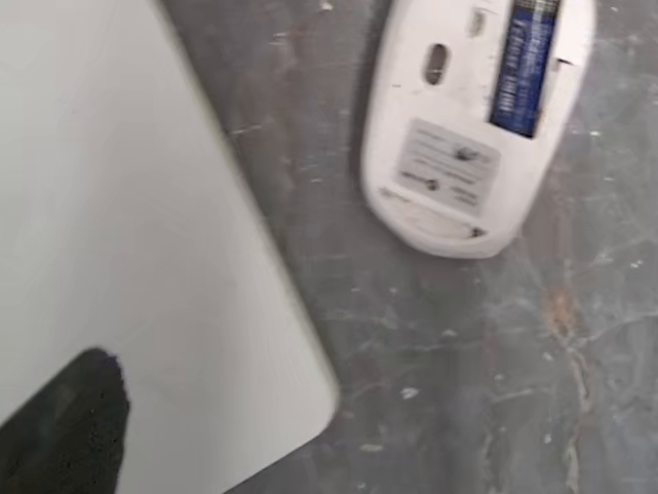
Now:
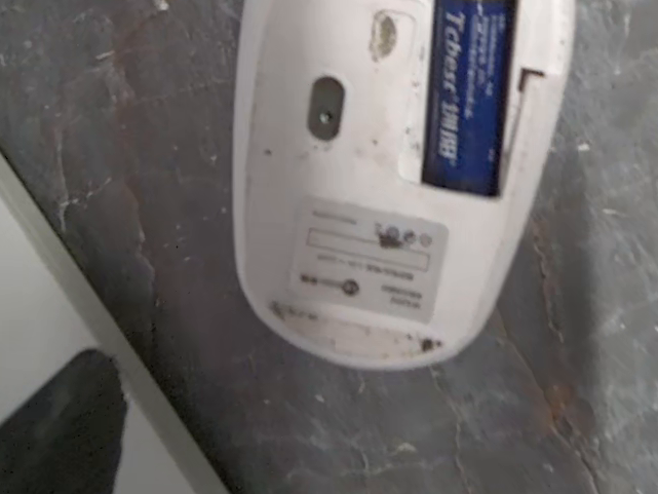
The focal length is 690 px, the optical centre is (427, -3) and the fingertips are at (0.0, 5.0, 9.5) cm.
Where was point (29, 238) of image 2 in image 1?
[215, 145]
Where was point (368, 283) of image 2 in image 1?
[444, 184]
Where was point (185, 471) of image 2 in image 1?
[300, 324]
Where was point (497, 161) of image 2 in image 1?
[536, 116]
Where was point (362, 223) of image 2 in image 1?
[447, 141]
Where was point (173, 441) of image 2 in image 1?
[293, 301]
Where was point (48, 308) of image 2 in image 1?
[219, 196]
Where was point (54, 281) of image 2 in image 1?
[228, 175]
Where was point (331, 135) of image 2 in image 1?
[436, 82]
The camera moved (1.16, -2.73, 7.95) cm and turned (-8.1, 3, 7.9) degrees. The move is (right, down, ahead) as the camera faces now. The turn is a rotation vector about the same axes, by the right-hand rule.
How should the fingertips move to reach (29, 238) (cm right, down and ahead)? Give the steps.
Match in image 1: (215, 145)
Lens distortion: small
With the camera's turn undone = (215, 145) rotated by (8.1, -3, -7.9) degrees = (196, 77)
Disparity in x = 196 - 29 = 167 px
Pixels from centre = 196 - 427 = -231 px
Depth = (focal length * move right - pixels from centre * move ahead) / disparity = (690 * 1.16 - (-231) * 7.95) / 167 = (800.4 - (-1836.45)) / 167 = 2636.85 / 167 = 15.8 cm
Right of the camera ~ -9.1 cm
Down from the camera ~ 5.2 cm
From the fingertips = (right, down, depth) - fingertips = (-9.1, 5.2, 15.8) - (0.0, 5.0, 9.5) = (-9.1, 0.2, 6.3) cm
Between the fingers? no
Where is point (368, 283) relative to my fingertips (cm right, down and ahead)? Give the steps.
Match in image 1: (444, 184)
Lens distortion: small
With the camera's turn undone = (444, 184) rotated by (8.1, -3, -7.9) degrees = (426, 81)
Disparity in y = 81 - 283 = -202 px
Pixels from centre = 81 - (-3) = 84 px
Depth = (focal length * move down - pixels from centre * move ahead) / disparity = (690 * (-2.73) - 84 * 7.95) / (-202) = (-1883.7 - 667.8) / (-202) = -2551.5 / (-202) = 12.6 cm
Right of the camera ~ -1.1 cm
Down from the camera ~ 4.9 cm
From the fingertips = (right, down, depth) - fingertips = (-1.1, 4.9, 12.6) - (0.0, 5.0, 9.5) = (-1.1, -0.1, 3.1) cm
Between the fingers? no
